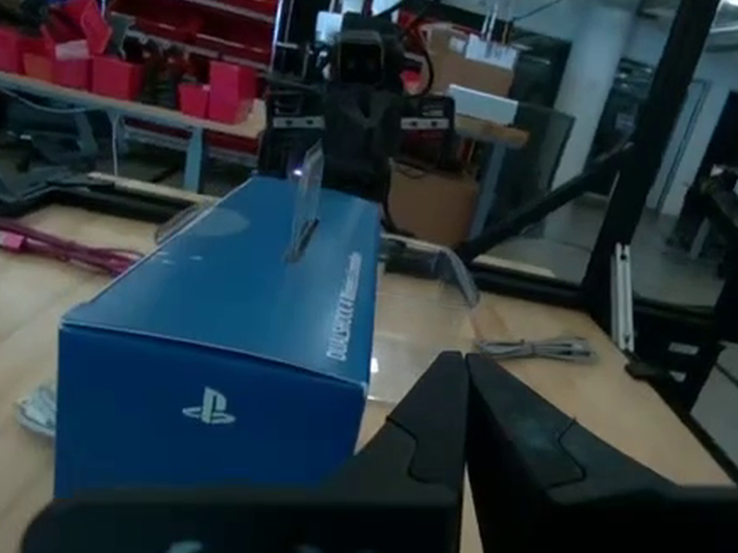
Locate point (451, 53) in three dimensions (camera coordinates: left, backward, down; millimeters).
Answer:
(-385, -2533, -1025)

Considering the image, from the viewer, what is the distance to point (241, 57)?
166.10 inches

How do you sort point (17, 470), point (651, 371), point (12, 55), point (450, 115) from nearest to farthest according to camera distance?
point (17, 470)
point (450, 115)
point (651, 371)
point (12, 55)

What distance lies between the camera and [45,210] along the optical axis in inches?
27.74

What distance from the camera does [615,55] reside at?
5.090 m

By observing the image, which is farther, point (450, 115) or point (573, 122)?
point (573, 122)

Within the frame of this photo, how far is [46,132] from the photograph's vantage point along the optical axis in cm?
323.4

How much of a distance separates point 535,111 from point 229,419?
3.221 meters

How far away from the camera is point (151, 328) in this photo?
0.123 metres

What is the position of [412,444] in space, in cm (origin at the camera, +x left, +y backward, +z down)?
(-0.6, -6.8, 2.1)

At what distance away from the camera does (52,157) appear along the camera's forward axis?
3.281 m

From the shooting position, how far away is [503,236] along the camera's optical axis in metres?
0.748

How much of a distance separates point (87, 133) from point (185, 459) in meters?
3.470

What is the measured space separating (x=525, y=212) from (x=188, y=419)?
26.59 inches

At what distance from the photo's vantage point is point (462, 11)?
4804 mm

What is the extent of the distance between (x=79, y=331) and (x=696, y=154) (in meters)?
6.076

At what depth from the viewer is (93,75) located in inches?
82.73

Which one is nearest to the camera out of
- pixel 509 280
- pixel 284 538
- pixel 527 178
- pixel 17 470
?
pixel 284 538

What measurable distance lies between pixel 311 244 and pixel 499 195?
9.411 feet

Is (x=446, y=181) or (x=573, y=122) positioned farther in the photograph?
(x=573, y=122)

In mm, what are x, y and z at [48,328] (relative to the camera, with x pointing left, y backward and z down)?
(254, -463, 42)

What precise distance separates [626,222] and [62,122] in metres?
3.334

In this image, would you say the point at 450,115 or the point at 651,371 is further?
the point at 651,371
